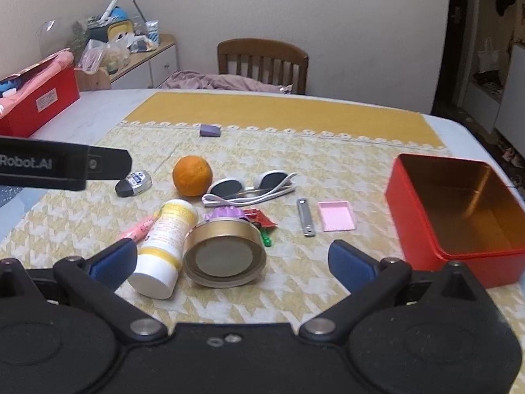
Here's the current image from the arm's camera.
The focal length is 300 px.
Question: Width of the gold-lidded tin please. No need to be exact.
Answer: Approx. 72 mm.

Question: If you stretched a string from the gold-lidded tin @ (225, 253) straight to the red rectangular box @ (453, 209), how long would it be? No need to be exact.
Answer: Approx. 343 mm.

Question: Please report the distance between the lens and the gold-lidded tin. No need to be exact.
Answer: Approx. 258 mm.

